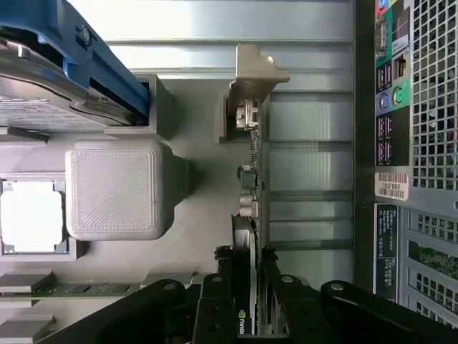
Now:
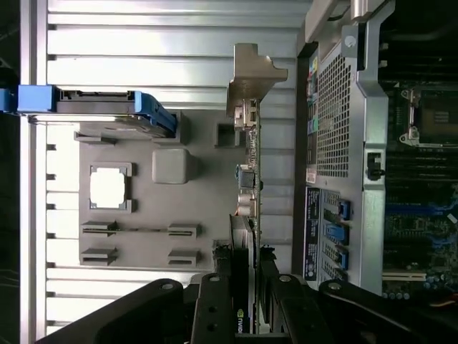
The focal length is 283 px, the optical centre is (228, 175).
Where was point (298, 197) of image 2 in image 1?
[361, 220]
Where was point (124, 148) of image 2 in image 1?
[61, 148]
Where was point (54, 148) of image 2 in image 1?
out of view
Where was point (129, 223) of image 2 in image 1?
[76, 275]
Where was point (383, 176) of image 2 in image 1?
out of view
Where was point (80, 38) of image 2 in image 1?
out of view
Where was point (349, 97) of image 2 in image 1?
out of view
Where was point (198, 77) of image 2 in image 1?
[187, 26]
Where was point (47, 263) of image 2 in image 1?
out of view
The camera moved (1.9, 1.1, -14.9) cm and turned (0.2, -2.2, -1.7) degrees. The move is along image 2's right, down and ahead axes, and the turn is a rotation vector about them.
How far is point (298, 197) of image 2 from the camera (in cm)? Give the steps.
In image 1: (361, 220)
Lens distortion: small
Corrected for the turn = (361, 220) rotated by (-0.2, 2.2, 1.7) degrees = (373, 226)
Disparity in x = 373 − 298 = 75 px
Pixels from centre = 373 − 228 = 145 px
Depth = (focal length × move right − pixels from centre × move ahead) / disparity = (283 × 1.9 − 145 × (-14.9)) / 75 = (537.7 − (-2160.5)) / 75 = 2698.2 / 75 = 36.0 cm
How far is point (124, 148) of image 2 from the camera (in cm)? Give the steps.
In image 1: (61, 148)
Lens distortion: small
Corrected for the turn = (61, 148) rotated by (-0.2, 2.2, 1.7) degrees = (76, 145)
Disparity in x = 76 − 124 = -48 px
Pixels from centre = 76 − 228 = -152 px
Depth = (focal length × move right − pixels from centre × move ahead) / disparity = (283 × 1.9 − (-152) × (-14.9)) / (-48) = (537.7 − 2264.8) / (-48) = -1727.1 / (-48) = 36.0 cm
